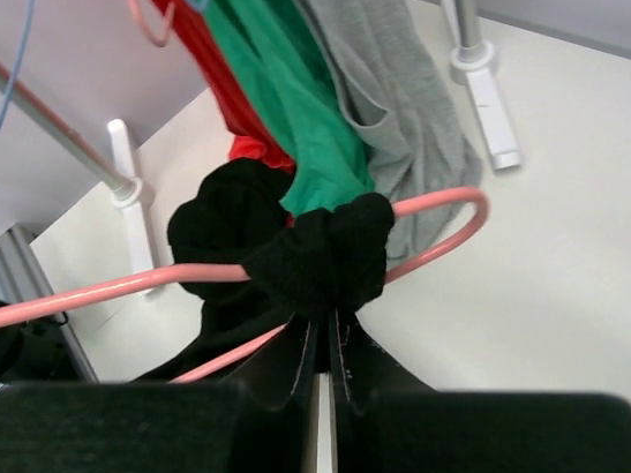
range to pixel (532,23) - 62cm.
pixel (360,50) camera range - 44cm.
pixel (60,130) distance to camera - 55cm.
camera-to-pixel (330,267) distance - 12cm.
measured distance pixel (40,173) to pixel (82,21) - 25cm.
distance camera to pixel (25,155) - 72cm.
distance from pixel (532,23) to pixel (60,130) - 63cm.
